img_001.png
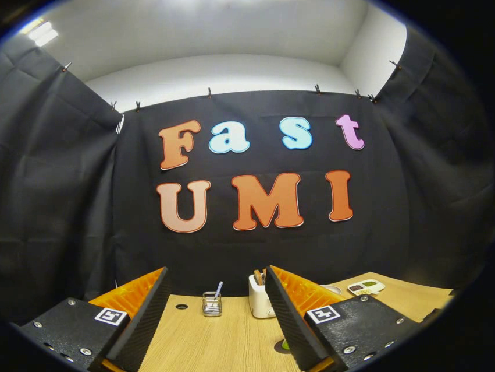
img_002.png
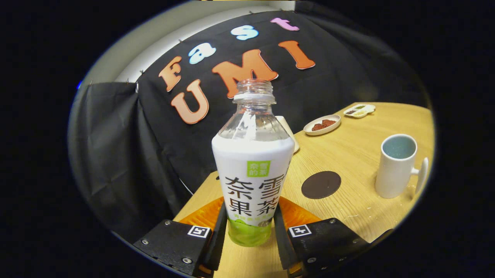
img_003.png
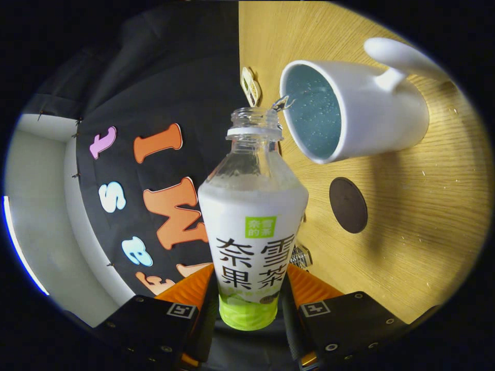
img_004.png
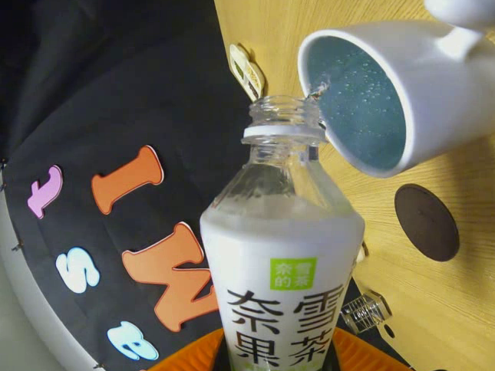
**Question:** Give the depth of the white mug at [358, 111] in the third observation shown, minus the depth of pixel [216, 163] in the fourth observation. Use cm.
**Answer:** -72.5cm.

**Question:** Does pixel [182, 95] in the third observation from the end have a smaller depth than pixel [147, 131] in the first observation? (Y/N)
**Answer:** Y.

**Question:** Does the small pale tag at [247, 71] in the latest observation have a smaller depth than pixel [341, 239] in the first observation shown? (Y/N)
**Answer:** Y.

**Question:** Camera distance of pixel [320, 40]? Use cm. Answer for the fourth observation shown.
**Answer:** ~9.6cm.

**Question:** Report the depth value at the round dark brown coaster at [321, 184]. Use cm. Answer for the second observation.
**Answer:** ~26.3cm.

